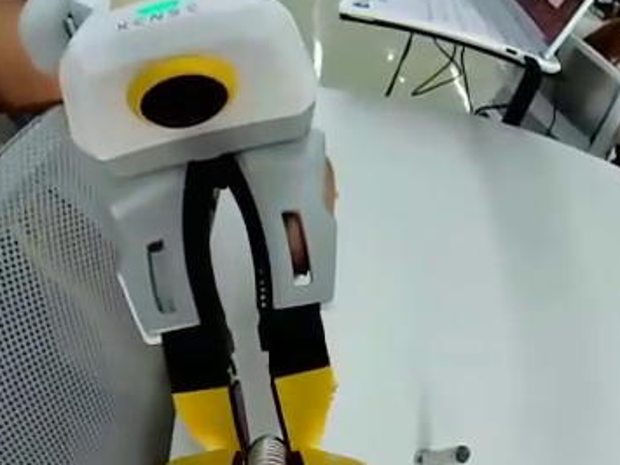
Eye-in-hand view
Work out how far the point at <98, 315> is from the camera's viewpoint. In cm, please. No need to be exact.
About 20 centimetres
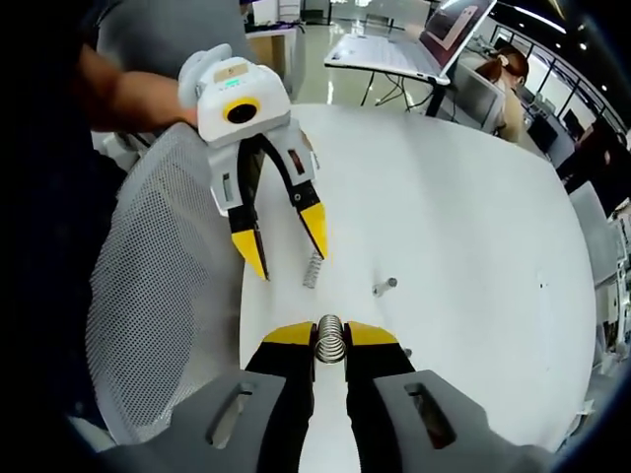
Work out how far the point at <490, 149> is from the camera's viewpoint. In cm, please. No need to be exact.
About 44 centimetres
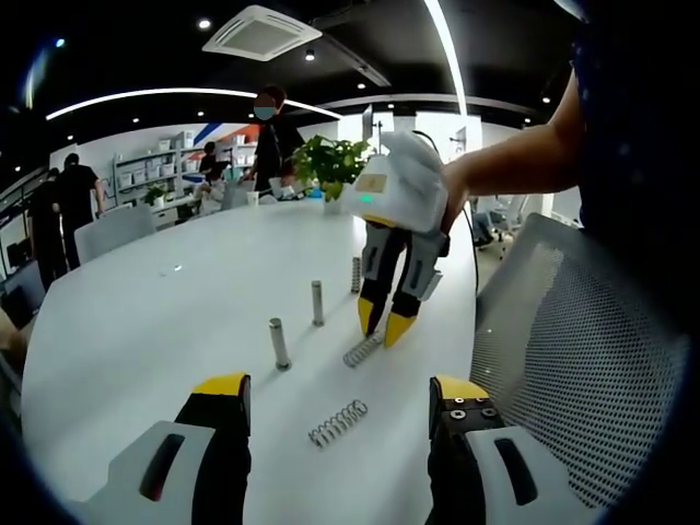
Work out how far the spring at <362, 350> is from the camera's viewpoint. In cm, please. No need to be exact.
About 24 centimetres
